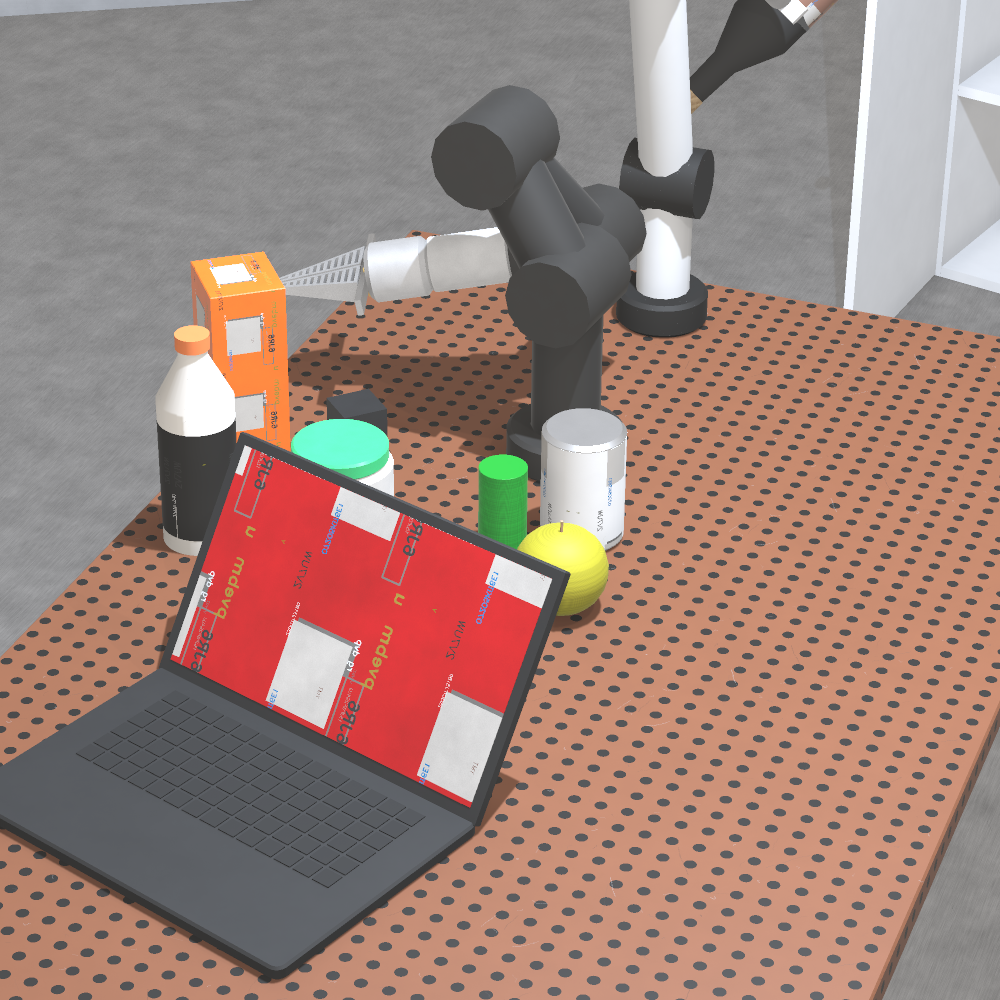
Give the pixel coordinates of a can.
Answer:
(584, 472)

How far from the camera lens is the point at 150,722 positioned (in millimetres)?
2350

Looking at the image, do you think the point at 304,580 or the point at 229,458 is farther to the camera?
the point at 229,458

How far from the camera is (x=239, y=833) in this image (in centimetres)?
223.0

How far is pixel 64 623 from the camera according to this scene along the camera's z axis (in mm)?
2494

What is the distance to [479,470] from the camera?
2.55 metres

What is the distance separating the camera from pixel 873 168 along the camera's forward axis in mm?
4058

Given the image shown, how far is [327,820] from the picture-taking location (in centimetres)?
224.3

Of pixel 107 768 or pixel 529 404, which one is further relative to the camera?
pixel 529 404

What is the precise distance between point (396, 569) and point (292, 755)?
16.7 cm

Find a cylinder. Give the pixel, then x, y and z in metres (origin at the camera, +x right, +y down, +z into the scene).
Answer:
(503, 499), at (0.003, 0.000, 2.550)

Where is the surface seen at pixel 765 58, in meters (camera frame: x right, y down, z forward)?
(0.285, -0.475, 3.187)

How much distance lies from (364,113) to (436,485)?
2327 mm

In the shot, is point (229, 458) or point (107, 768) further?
point (229, 458)

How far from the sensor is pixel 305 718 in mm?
2335

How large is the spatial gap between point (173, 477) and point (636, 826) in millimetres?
553

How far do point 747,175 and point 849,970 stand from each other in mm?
2753

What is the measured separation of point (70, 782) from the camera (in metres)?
2.28

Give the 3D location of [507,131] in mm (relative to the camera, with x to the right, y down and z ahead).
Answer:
(6, -319, 2563)
